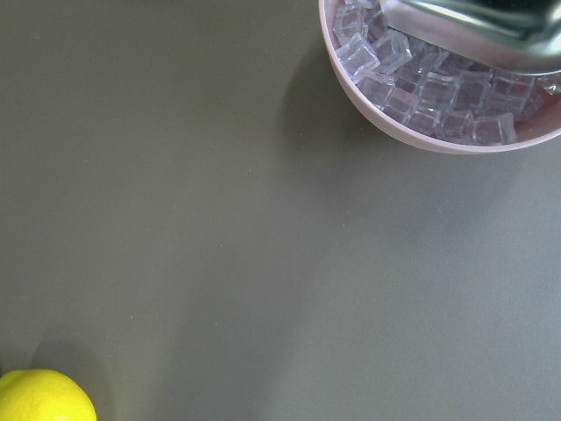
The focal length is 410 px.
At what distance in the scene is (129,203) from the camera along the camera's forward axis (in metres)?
0.351

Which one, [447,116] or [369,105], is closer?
[369,105]

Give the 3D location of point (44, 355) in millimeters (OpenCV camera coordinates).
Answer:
(-200, 124, 341)

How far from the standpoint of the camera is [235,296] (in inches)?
13.36

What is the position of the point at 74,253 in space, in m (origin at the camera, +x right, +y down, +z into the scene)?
(-0.178, 0.038, 0.348)

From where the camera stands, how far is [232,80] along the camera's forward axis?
0.359 m

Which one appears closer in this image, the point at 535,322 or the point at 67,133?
the point at 535,322

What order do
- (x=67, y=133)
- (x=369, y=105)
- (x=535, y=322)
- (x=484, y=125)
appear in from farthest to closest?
(x=67, y=133)
(x=535, y=322)
(x=484, y=125)
(x=369, y=105)

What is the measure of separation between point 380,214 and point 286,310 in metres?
0.113

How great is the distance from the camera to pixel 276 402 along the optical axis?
0.329m

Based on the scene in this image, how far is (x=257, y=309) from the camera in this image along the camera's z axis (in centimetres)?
33.8

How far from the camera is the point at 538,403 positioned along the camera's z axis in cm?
32.0

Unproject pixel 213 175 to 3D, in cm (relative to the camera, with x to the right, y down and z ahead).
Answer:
(-5.9, -2.9, 35.1)

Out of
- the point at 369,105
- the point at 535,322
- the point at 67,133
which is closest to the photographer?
the point at 369,105

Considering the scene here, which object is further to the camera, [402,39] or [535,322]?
[535,322]

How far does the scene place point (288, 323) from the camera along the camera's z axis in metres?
0.335

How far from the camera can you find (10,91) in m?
0.366

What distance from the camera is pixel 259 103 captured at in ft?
1.167

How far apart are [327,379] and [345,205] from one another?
14.3 centimetres

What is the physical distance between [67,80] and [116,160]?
8.8 centimetres

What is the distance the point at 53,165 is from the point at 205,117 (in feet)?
0.460

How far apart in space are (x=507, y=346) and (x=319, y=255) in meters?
0.167

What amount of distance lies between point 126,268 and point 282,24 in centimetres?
25.4
